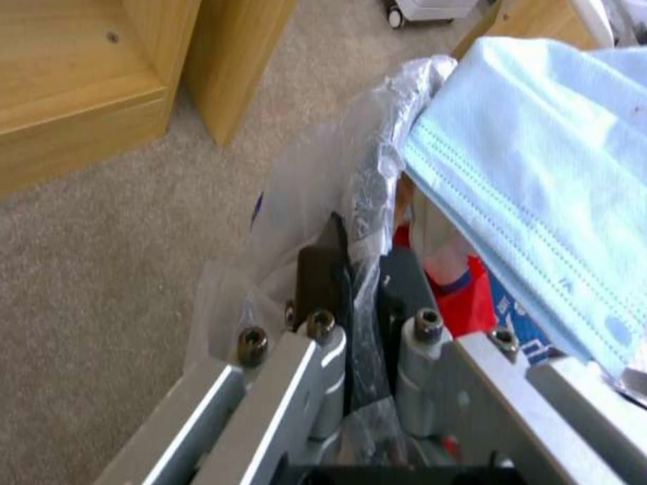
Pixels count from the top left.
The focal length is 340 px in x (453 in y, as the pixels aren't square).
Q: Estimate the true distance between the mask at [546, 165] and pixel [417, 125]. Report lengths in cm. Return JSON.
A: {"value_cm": 4.9}
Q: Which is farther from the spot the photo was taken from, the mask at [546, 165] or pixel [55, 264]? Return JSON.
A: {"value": "pixel [55, 264]"}
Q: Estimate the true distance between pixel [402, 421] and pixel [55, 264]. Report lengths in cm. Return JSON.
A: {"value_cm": 45.9}
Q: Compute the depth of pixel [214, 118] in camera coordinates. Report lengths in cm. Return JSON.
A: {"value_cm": 57.9}
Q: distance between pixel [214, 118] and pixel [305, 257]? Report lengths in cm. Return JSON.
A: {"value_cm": 52.7}
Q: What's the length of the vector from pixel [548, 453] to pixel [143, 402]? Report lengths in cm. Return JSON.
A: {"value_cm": 45.1}
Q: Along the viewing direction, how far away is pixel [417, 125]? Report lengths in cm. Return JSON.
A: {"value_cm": 14.0}
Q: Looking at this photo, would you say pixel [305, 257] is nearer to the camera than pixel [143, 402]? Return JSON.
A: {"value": true}
